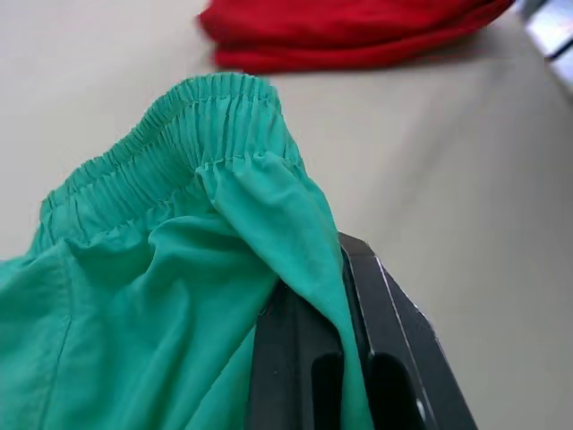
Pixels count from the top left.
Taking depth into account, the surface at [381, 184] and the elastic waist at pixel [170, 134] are 11.9 centimetres apart.
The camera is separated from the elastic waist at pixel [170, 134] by 10.1 centimetres.
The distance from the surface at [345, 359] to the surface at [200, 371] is 4.2 centimetres.
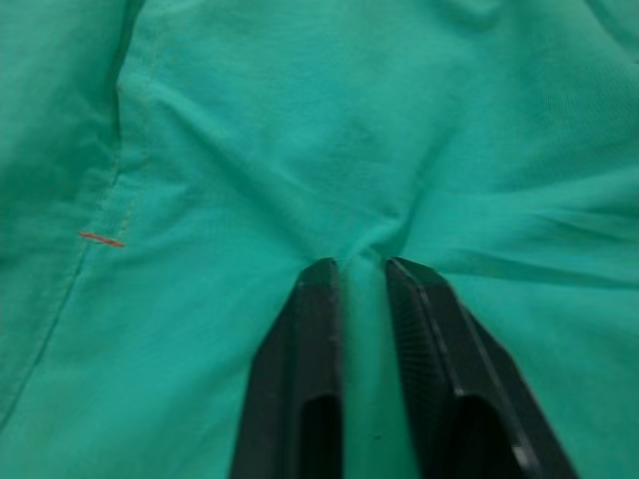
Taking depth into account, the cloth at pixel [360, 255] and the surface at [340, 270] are 0.6 centimetres apart.
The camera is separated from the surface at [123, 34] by 10.3 centimetres.
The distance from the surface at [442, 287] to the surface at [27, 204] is 9.2 centimetres.
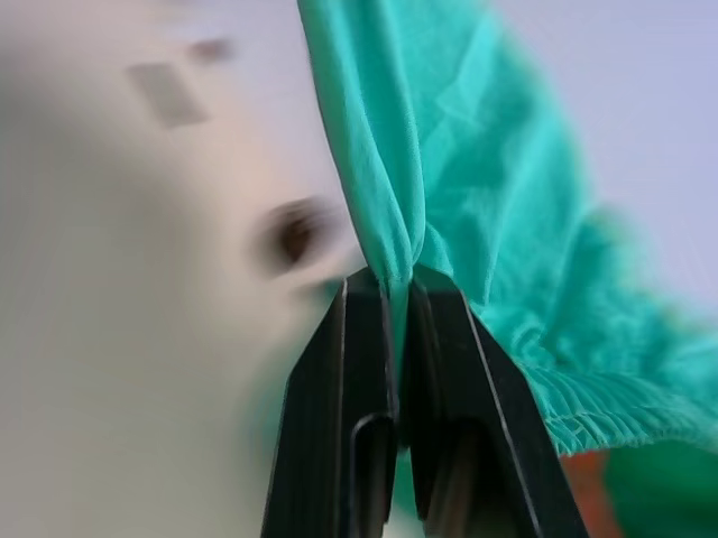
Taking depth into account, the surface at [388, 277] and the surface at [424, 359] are 2.0 centimetres apart.
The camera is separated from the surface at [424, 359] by 6.6 centimetres.
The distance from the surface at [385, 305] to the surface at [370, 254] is 1.4 centimetres.
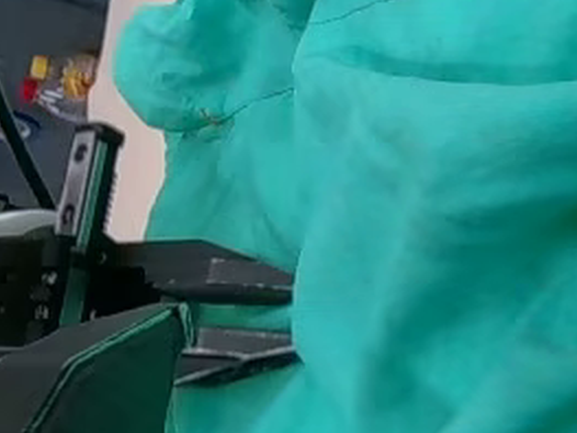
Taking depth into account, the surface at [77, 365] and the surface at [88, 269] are 18.4 centimetres apart.
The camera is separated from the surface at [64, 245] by 25.8 centimetres.
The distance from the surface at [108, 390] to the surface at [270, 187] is 14.6 centimetres.
